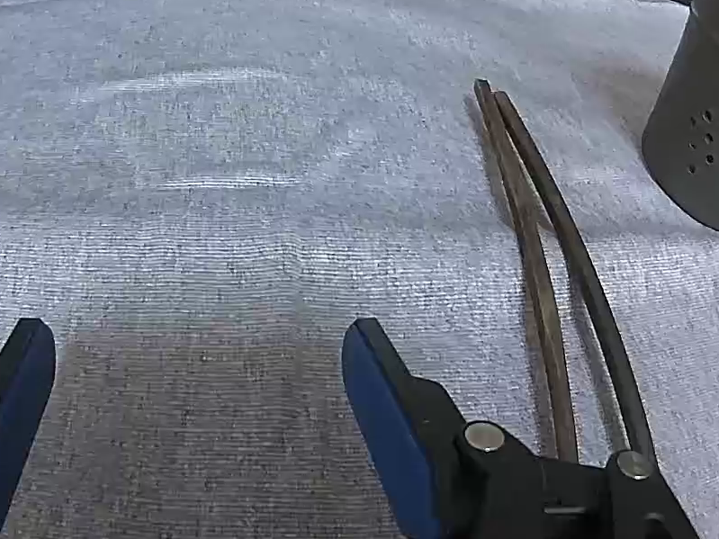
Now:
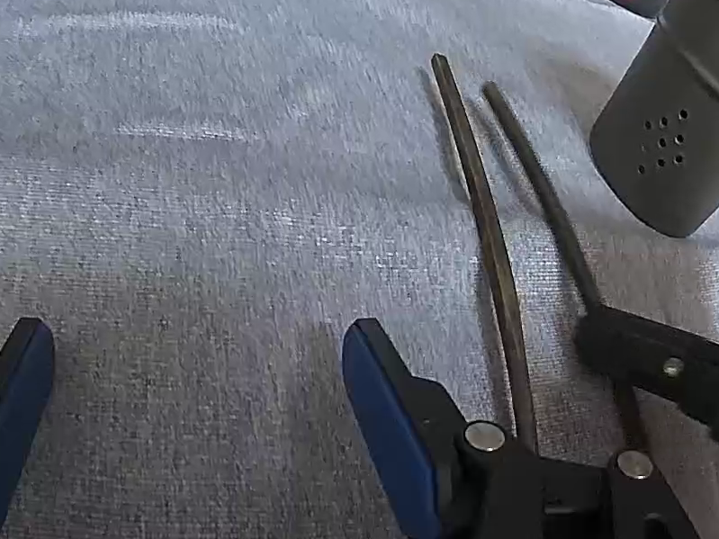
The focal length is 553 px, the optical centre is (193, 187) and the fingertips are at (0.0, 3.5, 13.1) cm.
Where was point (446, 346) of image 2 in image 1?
[486, 368]
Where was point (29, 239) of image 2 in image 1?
[83, 289]
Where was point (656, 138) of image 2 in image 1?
[702, 133]
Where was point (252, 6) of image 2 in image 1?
[296, 53]
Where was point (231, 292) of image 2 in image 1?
[269, 328]
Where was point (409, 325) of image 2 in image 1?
[448, 348]
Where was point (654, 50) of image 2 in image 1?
[692, 42]
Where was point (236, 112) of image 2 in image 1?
[278, 159]
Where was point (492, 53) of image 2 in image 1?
[538, 70]
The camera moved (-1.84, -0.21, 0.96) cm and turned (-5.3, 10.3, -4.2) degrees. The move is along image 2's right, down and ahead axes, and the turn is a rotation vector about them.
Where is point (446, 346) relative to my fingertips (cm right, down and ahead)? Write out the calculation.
In image 1: (486, 368)
Lens distortion: too large to triangulate
Estimated depth ≈ 13.4 cm
Right of the camera ≈ 6.9 cm
Down from the camera ≈ 4.3 cm
Offset = (right, down, depth) - fingertips = (6.9, 4.3, 13.4) - (0.0, 3.5, 13.1) = (6.9, 0.8, 0.3) cm
Between the fingers? no
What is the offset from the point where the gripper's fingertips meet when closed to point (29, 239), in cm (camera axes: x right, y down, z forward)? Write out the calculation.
In image 1: (83, 289)
Lens distortion: small
Corrected for the turn = (83, 289) rotated by (5.3, -10.3, 4.2) degrees = (-29, 229)
Disparity in x = -29 - 29 = -58 px
Pixels from centre = -29 - 193 = -222 px
Depth = (focal length · move right - pixels from centre · move ahead) / disparity = (553 · (-1.84) - (-222) · 0.96) / (-58) = (-1017.52 - (-213.12)) / (-58) = -804.4 / (-58) = 13.9 cm
Right of the camera ≈ -4.3 cm
Down from the camera ≈ 1.4 cm
Offset = (right, down, depth) - fingertips = (-4.3, 1.4, 13.9) - (0.0, 3.5, 13.1) = (-4.3, -2.1, 0.8) cm
Between the fingers? maybe
